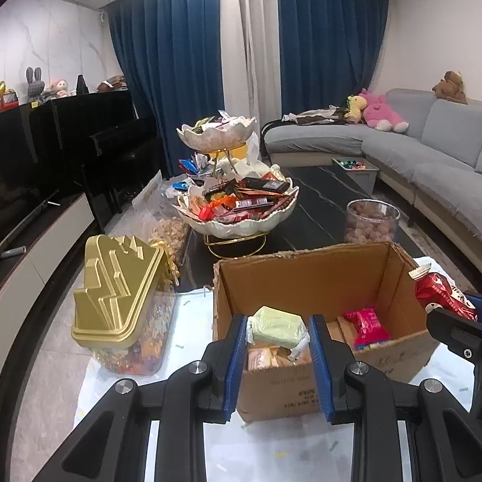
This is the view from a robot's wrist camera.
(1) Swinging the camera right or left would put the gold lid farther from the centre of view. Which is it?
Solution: right
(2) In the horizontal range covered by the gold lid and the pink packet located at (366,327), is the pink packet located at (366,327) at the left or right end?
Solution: right
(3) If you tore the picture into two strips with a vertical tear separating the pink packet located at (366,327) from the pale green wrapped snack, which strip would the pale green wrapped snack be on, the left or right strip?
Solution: left
